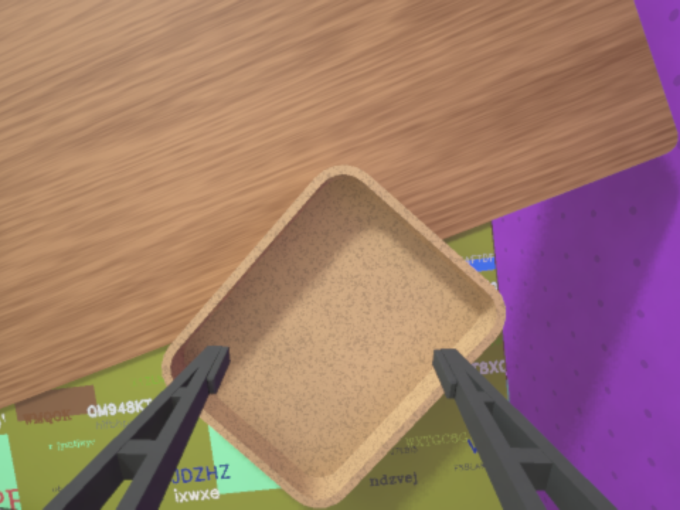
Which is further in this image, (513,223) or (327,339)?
(513,223)

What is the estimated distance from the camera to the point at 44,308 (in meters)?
0.22

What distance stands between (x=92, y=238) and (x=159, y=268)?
4.8 cm

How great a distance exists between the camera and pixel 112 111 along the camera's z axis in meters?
0.21

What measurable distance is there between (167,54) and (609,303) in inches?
15.61

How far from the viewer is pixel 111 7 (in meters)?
0.21

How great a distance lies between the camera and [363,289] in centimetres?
22.3

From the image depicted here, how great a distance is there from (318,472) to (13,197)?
269 mm

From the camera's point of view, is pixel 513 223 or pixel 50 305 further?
pixel 513 223

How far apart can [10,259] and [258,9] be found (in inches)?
8.98

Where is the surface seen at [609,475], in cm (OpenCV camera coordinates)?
(25.4, 20.9, 34.8)

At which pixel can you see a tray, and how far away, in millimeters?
(336, 335), 225 millimeters

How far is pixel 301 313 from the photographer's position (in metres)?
0.22

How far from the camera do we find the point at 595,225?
325mm

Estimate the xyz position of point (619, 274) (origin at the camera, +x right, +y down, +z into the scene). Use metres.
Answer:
(0.231, 0.016, 0.306)

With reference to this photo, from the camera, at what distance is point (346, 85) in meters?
0.22

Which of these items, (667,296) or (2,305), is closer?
(2,305)

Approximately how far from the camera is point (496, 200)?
0.739ft
